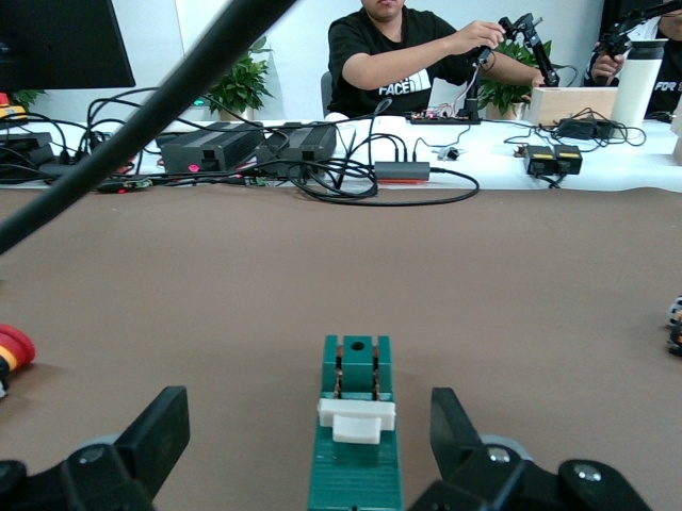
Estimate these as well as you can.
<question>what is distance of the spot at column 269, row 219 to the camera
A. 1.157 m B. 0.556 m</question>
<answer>B</answer>
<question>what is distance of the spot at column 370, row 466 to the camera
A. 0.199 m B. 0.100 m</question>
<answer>A</answer>
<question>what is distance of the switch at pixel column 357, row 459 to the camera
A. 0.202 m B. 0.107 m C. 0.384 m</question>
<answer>A</answer>
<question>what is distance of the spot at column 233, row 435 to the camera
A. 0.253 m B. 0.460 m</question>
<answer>A</answer>
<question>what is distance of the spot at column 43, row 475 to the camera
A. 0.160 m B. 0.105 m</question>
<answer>B</answer>
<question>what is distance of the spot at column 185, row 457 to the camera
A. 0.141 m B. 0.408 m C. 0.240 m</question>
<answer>C</answer>
